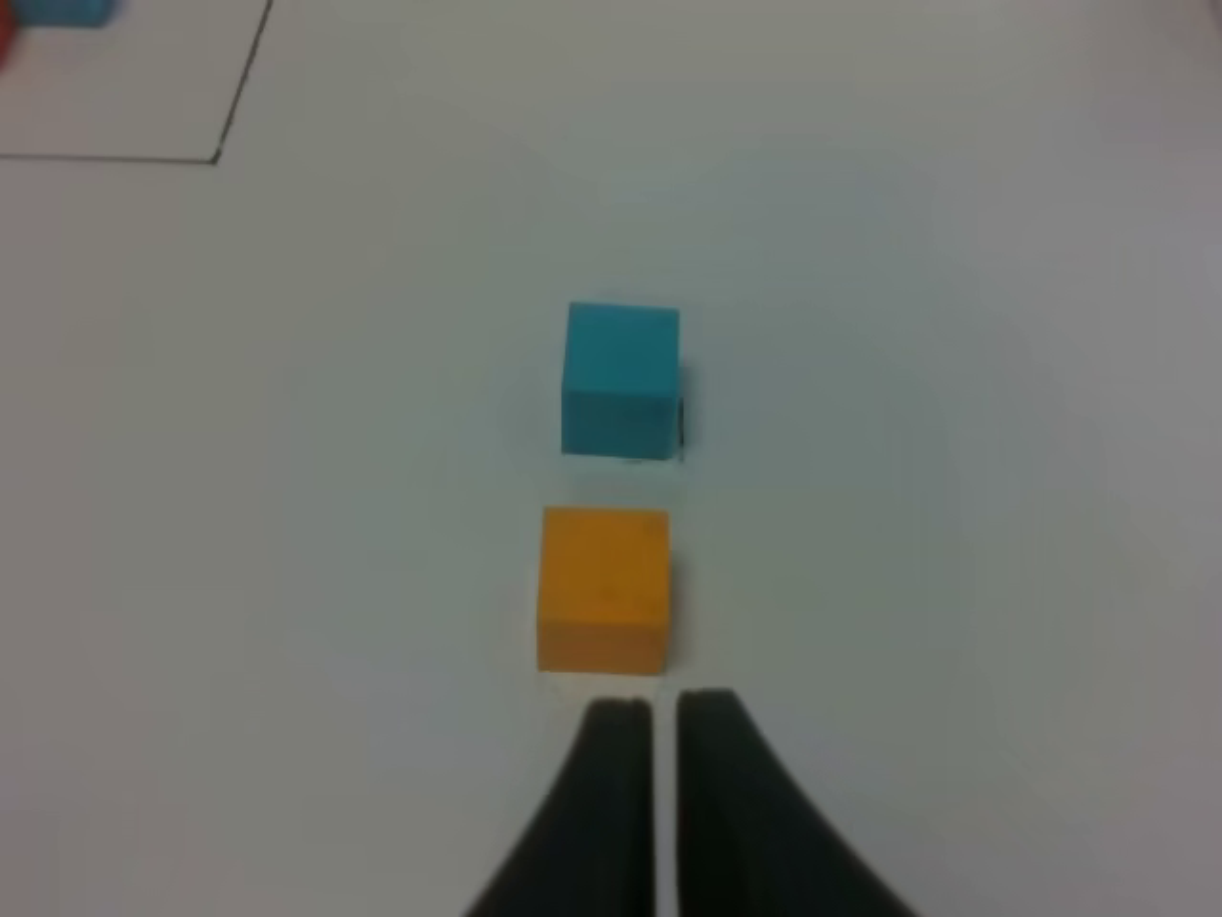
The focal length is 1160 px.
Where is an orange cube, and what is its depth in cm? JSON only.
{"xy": [606, 587], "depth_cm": 35.7}
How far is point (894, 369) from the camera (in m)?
0.461
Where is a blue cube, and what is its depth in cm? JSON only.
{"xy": [623, 379], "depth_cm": 40.4}
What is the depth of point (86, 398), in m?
0.435
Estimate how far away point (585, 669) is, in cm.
37.6
